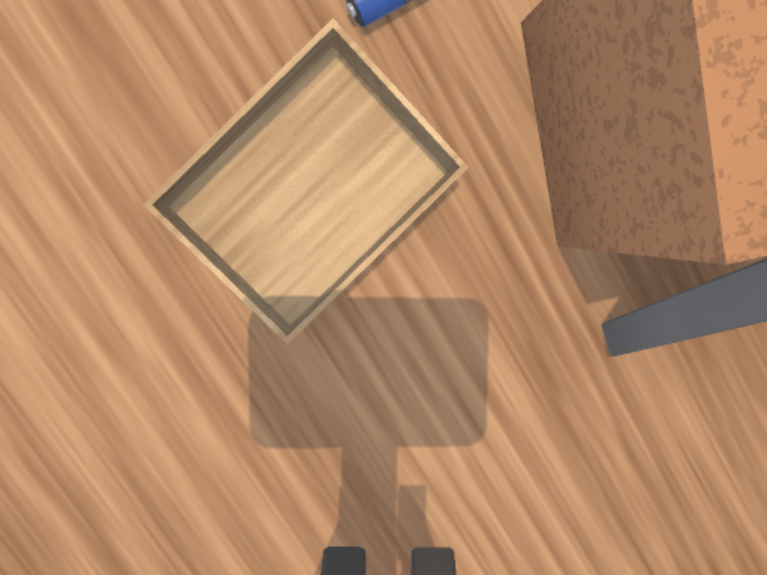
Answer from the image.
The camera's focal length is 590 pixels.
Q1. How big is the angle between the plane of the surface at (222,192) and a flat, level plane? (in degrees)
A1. 0

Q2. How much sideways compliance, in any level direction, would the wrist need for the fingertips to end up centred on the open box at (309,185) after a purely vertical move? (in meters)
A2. 0.08

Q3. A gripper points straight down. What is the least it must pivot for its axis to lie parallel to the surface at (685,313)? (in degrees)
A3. 0

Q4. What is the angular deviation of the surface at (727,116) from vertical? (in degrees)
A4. 90

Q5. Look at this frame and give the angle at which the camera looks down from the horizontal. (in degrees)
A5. 81

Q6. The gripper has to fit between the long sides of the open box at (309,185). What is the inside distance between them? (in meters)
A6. 0.05

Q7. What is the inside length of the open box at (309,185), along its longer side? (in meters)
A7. 0.06

